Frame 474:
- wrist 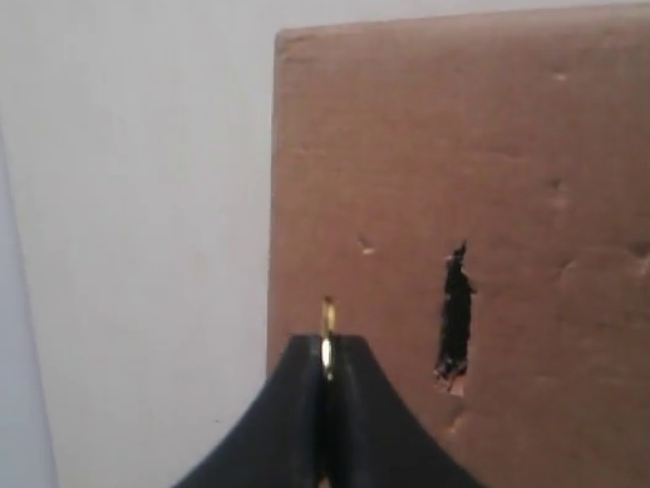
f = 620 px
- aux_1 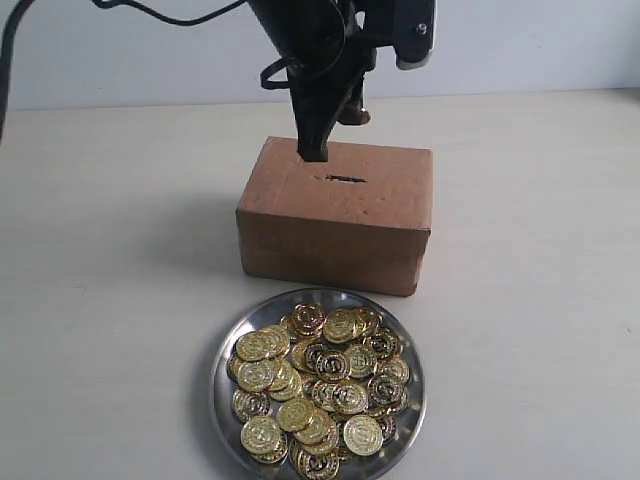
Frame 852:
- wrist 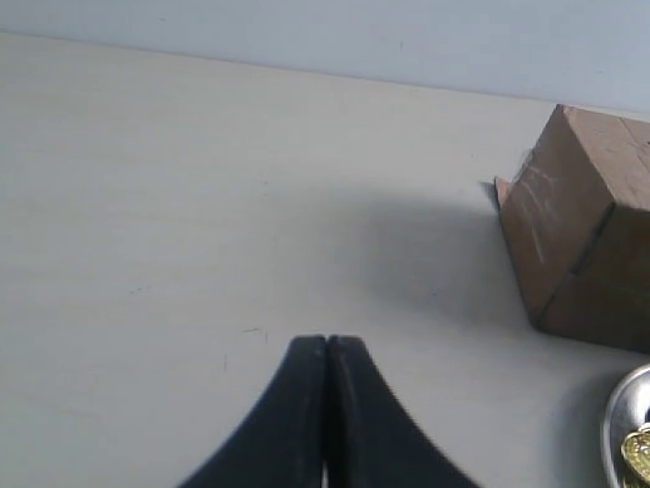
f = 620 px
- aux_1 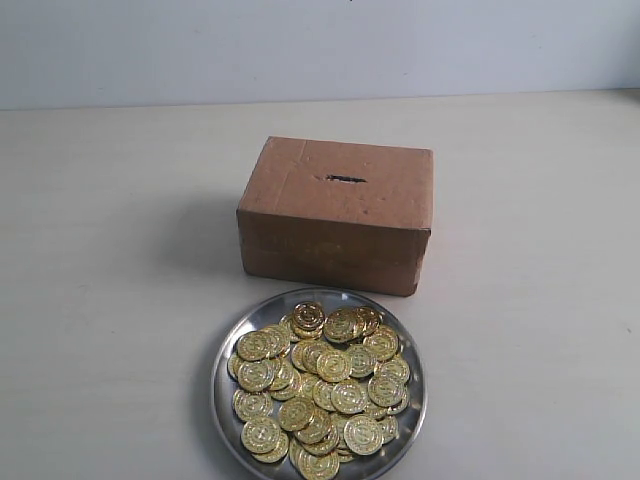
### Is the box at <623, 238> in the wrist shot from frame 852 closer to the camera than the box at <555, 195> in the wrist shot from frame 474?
no

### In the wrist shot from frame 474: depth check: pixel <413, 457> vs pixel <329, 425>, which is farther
pixel <329, 425>

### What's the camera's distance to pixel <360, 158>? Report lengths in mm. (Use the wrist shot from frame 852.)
around 543mm

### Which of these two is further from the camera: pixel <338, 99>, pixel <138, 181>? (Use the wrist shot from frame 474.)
pixel <138, 181>

